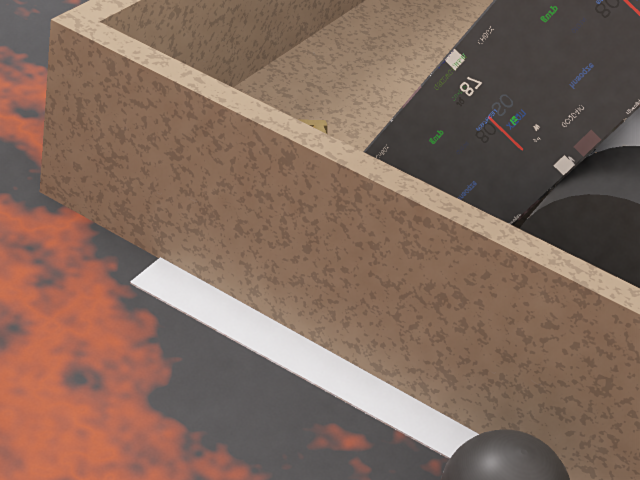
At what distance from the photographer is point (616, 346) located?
380mm

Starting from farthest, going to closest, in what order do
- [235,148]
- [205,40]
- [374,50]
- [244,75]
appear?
[374,50] → [244,75] → [205,40] → [235,148]

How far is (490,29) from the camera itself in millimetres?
425

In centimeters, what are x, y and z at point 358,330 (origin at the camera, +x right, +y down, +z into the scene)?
(1.3, 3.1, 43.1)

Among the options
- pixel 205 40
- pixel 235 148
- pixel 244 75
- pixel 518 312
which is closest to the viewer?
pixel 518 312

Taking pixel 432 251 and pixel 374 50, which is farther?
pixel 374 50

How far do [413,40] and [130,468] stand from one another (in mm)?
314

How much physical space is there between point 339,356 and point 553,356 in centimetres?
8.2

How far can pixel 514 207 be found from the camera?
453 millimetres

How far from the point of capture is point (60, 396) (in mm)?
403

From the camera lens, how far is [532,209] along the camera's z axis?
1.744 feet

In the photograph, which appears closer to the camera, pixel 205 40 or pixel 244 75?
pixel 205 40

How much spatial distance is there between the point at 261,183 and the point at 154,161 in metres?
0.04

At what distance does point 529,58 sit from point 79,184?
0.561ft

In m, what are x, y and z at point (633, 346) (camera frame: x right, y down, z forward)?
(0.093, 0.032, 0.376)

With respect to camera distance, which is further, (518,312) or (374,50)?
(374,50)

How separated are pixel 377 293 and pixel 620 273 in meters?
0.08

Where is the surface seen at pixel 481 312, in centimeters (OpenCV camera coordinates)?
(5.1, 2.3, 40.0)

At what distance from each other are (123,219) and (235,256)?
0.162 feet

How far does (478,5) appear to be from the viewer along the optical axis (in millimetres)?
673

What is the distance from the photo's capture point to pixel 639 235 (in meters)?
0.41

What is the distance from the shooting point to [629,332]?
14.76 inches

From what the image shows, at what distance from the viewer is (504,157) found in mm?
446
